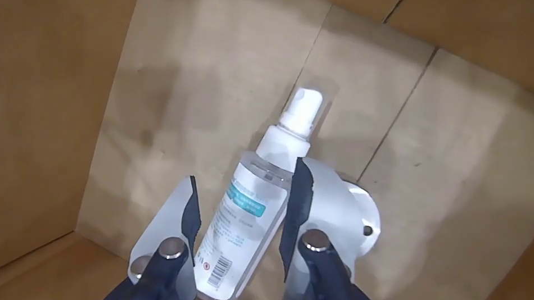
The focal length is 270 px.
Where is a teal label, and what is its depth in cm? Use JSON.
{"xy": [247, 204], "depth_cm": 14.2}
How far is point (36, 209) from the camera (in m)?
0.17
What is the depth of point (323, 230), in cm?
9.5
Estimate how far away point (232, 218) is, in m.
0.15
